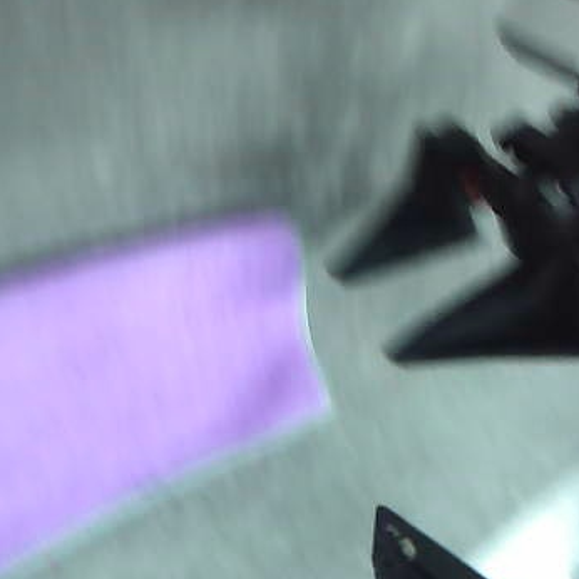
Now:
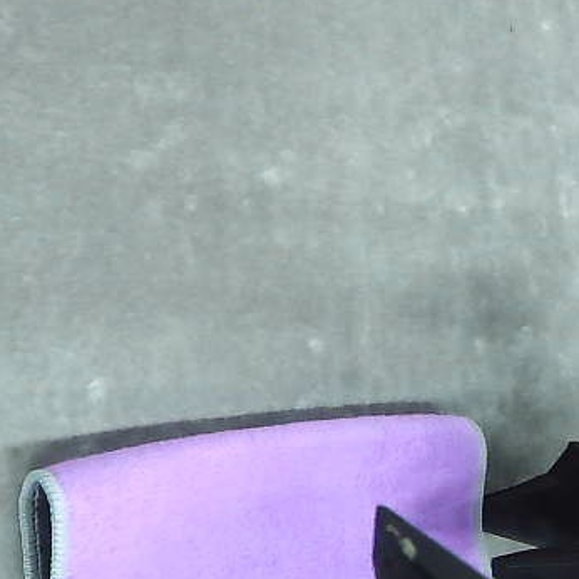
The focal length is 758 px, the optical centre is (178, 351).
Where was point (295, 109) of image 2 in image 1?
out of view
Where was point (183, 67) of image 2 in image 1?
out of view
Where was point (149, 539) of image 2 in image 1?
out of view
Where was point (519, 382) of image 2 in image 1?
[353, 171]
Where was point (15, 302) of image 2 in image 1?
out of view
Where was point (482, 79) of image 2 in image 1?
out of view
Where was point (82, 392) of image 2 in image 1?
out of view
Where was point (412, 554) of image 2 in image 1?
on the gripper
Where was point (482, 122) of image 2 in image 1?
out of view
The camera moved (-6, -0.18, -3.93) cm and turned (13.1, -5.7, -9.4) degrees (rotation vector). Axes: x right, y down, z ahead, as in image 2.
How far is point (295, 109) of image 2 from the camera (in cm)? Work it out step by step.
In image 1: out of view, so can't triangulate
Depth by eye ≈ 39.9 cm
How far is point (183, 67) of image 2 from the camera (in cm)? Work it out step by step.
In image 1: out of view, so can't triangulate
Depth by eye ≈ 36.5 cm
